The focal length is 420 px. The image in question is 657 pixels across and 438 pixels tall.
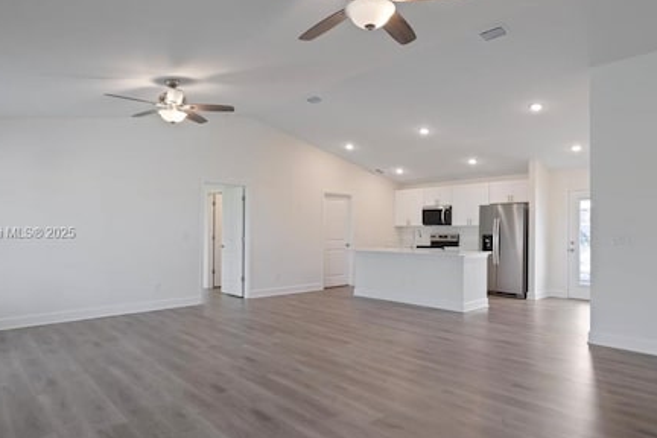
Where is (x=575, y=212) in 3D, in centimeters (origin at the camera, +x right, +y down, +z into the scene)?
(465, -12, 752)

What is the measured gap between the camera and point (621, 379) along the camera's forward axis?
3.23m

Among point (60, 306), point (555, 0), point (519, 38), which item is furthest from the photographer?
point (60, 306)

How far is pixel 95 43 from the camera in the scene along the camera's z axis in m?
3.45

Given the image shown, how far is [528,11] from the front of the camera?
3.57 metres

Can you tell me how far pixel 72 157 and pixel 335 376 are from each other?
5.02m

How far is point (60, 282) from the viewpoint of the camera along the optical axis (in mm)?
6163

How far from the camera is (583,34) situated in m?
3.80

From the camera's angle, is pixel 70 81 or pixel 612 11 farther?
pixel 70 81

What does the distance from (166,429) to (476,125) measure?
567 centimetres

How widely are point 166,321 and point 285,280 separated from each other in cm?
287

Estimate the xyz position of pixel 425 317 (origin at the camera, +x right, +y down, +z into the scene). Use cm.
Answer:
(140, 141, 590)

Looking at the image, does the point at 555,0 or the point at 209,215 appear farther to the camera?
the point at 209,215

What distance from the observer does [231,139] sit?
7804 mm

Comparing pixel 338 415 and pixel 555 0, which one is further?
pixel 555 0

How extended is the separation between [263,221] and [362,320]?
3251 mm

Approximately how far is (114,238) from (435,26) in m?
5.39

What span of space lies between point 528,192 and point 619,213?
3544 mm

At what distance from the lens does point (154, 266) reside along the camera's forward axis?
6942 mm

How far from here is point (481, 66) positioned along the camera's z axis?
4701 mm

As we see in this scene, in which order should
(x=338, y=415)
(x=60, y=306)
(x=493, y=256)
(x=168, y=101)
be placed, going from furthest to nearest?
(x=493, y=256) → (x=60, y=306) → (x=168, y=101) → (x=338, y=415)

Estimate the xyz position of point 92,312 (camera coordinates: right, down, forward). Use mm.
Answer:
(-3336, 1349, 6335)

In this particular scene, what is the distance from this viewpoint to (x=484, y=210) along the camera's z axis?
8.28 m
